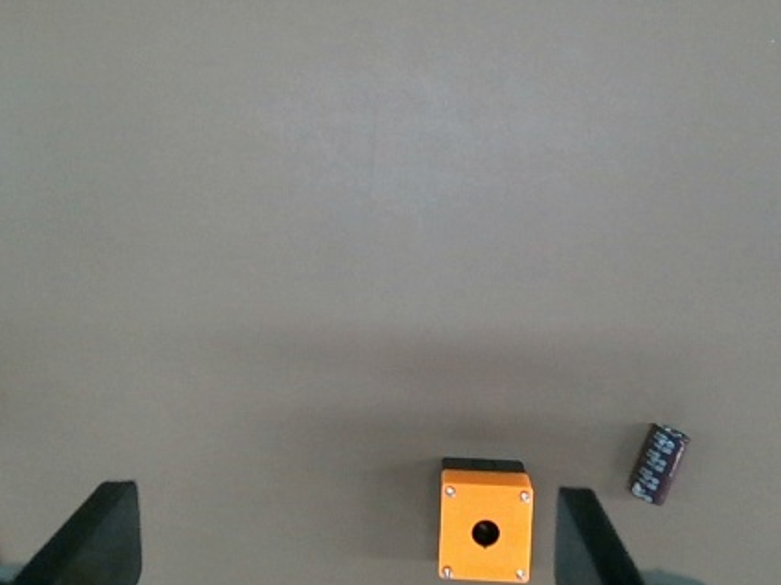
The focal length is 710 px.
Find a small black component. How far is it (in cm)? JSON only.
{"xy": [656, 464], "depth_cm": 58.9}
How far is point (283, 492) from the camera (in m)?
0.632
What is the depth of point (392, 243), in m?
0.616
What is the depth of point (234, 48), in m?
0.615
